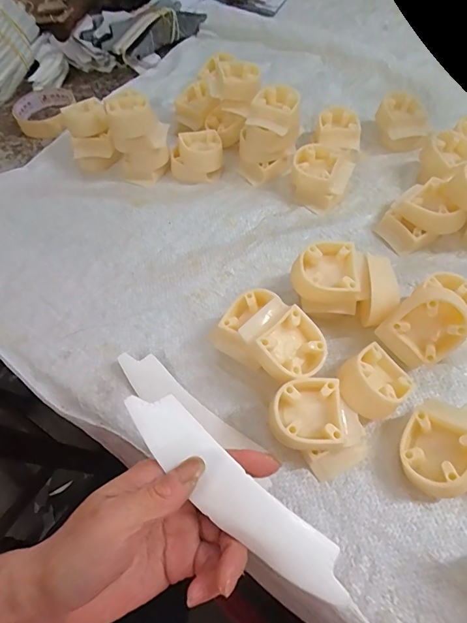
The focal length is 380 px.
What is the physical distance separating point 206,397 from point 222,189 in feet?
0.80

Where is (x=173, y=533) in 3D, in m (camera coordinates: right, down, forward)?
(-0.035, 0.132, 0.228)

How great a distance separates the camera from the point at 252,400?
311mm

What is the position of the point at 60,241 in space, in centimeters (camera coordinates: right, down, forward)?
(-18.9, -7.7, 42.1)

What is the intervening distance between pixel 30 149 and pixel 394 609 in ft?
2.04

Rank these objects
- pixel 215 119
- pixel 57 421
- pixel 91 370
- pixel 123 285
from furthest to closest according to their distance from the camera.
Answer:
pixel 57 421 > pixel 215 119 > pixel 123 285 > pixel 91 370

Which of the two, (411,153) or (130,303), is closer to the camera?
(130,303)

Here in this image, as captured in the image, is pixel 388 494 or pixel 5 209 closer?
pixel 388 494

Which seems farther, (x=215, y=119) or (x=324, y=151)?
(x=215, y=119)

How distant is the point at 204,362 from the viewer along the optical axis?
334 mm

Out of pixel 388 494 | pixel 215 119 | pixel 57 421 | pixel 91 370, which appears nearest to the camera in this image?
pixel 388 494

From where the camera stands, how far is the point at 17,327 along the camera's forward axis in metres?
0.36

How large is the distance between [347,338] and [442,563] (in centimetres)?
16.9

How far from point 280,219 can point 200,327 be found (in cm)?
15.6

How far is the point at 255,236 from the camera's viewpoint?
0.41 meters

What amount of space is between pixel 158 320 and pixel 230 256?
3.83 inches

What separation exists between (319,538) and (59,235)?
1.260 ft

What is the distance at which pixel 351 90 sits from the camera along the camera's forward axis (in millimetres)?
536

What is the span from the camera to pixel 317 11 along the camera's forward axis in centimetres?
67.3

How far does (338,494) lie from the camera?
0.27 meters

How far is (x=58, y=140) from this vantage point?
1.705ft

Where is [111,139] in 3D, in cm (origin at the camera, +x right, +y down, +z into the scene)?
(-14.8, -20.9, 46.8)

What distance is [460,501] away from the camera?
267mm
